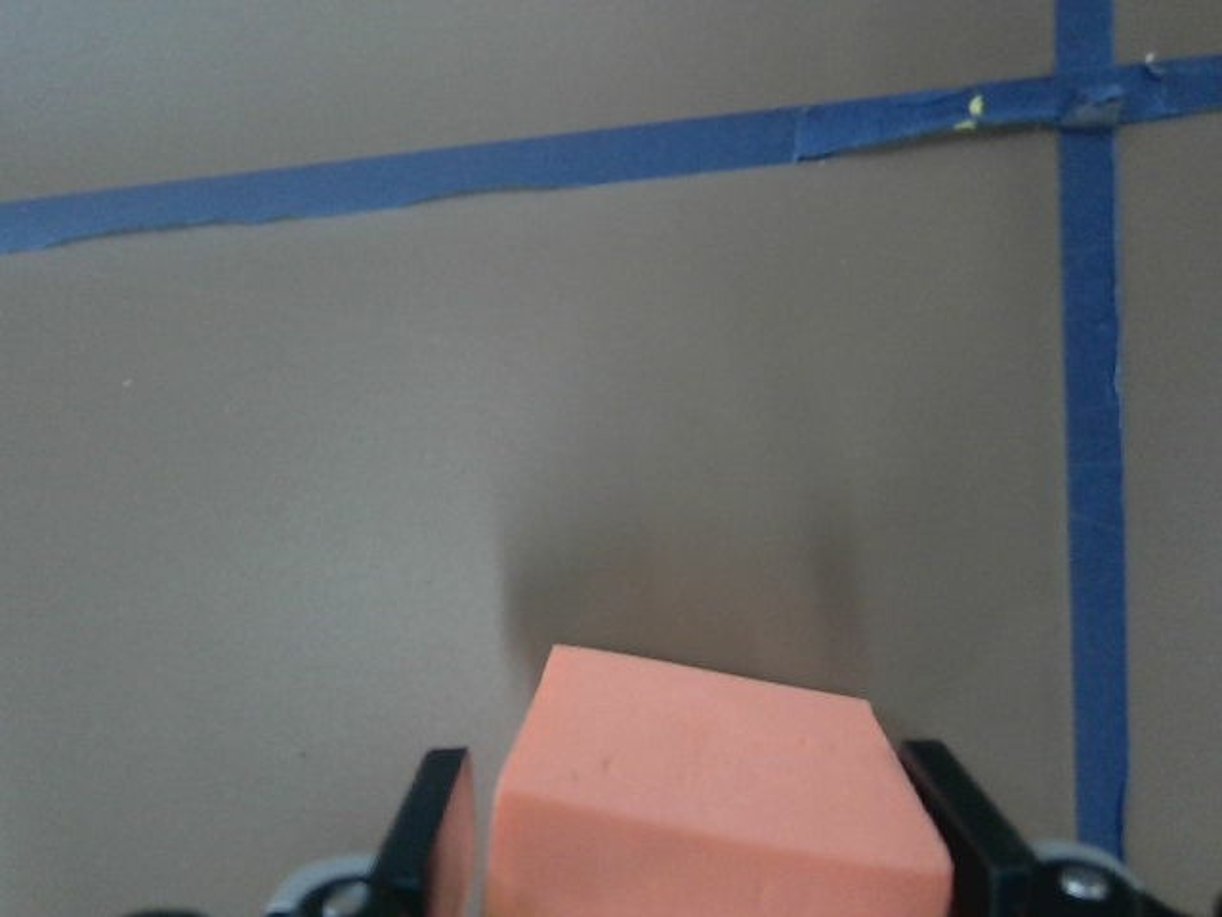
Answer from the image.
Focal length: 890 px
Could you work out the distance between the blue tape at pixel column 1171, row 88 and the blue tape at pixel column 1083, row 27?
around 19 mm
